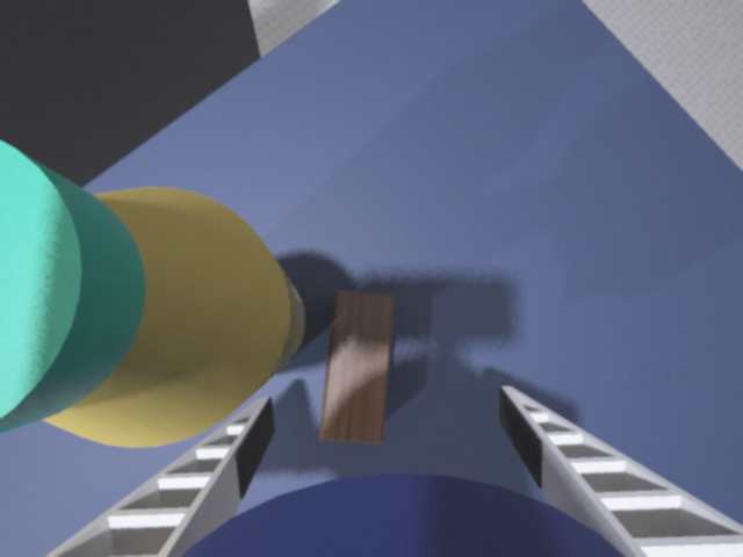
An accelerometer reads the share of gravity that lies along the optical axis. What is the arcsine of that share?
Approximately 80 deg

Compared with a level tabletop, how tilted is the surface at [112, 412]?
Approximately 66 deg

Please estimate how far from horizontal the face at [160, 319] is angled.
Approximately 66 deg

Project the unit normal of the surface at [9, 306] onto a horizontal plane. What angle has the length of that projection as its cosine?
Approximately 90 deg

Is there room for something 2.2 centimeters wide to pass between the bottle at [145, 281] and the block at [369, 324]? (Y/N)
N

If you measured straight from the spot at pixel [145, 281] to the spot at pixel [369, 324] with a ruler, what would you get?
Approximately 13.3 centimeters

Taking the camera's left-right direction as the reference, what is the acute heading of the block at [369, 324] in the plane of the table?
Approximately 85 deg

